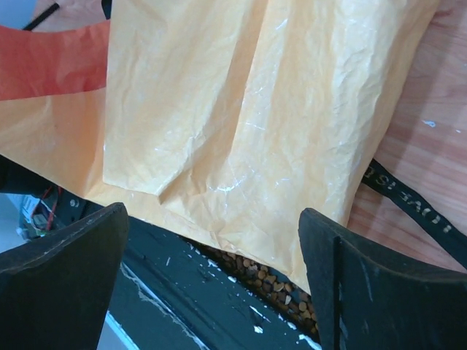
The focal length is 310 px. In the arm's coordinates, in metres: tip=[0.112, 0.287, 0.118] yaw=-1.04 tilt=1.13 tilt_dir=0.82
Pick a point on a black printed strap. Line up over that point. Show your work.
Black printed strap: at (456, 243)
Going straight down, the gripper lands at: (277, 215)
Error right in the picture ≈ 0.100 m
Error up in the picture ≈ -0.018 m
Picture right, in the arm's axes = (cos(yaw), sin(yaw)) = (cos(-1.04), sin(-1.04)) = (0.506, -0.862)
Picture up, in the arm's axes = (-sin(yaw), cos(yaw)) = (0.862, 0.506)
Move = error right × picture right + error up × picture up = 0.100 × (0.506, -0.862) + (-0.018) × (0.862, 0.506) = (0.035, -0.095) m
Target = tip + move = (0.112, 0.287) + (0.035, -0.095) = (0.147, 0.192) m
Length of the move = √(0.035² + (-0.095)²) = 0.101 m
Lined up already (within 0.02 m)? 0.101 ≥ 0.02, so no
